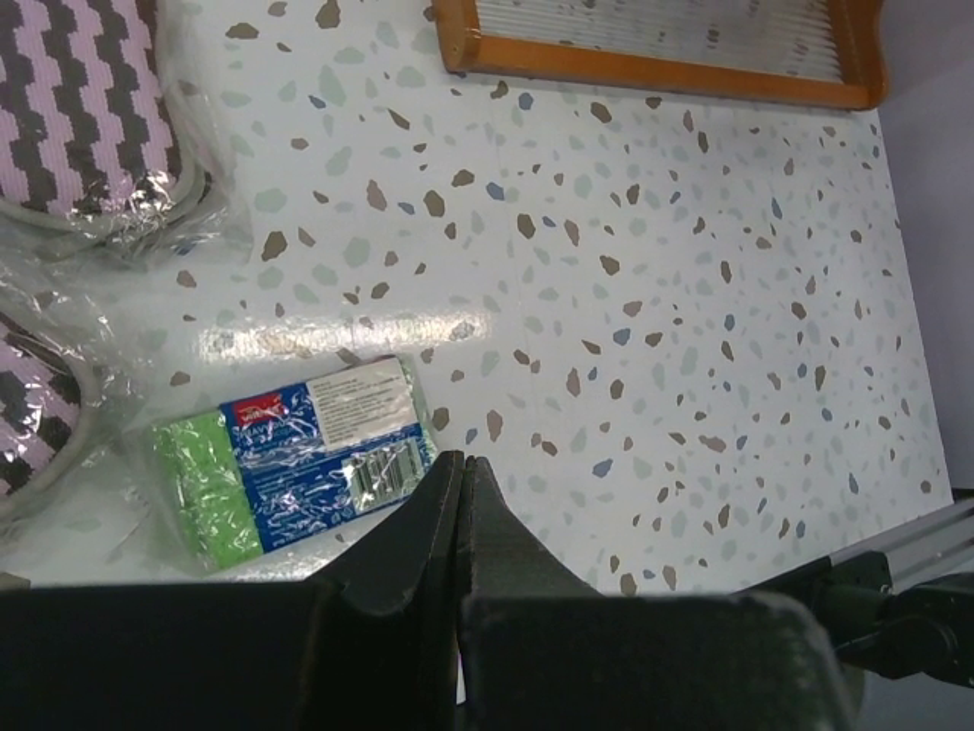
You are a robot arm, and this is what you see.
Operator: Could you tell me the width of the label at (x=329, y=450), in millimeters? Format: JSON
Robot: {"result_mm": 87}
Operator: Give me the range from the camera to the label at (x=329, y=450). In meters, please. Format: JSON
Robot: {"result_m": 0.286}
